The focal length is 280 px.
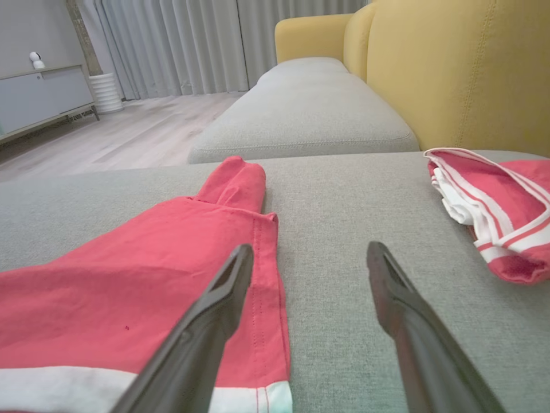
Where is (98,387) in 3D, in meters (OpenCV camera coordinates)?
(-0.087, 0.088, 0.138)

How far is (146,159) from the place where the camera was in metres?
1.76

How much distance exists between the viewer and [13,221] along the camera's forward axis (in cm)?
35.5

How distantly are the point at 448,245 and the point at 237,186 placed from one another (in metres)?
0.19

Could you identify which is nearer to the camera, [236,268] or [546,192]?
[236,268]

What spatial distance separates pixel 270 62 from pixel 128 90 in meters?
1.90

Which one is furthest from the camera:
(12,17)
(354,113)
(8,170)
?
(12,17)

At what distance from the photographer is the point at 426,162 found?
1.223 feet

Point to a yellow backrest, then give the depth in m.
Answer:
(499,69), 0.460 m

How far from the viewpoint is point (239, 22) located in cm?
344.3

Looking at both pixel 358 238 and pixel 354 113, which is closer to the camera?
pixel 358 238

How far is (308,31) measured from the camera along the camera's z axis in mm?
2611

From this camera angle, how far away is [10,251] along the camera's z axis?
11.62 inches

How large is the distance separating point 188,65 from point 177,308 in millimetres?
4105

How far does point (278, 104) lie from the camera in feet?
2.84

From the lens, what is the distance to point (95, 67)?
3.28 metres

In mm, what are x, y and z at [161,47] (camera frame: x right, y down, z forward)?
(-1359, -1904, 3670)

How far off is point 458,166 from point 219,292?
0.29 metres
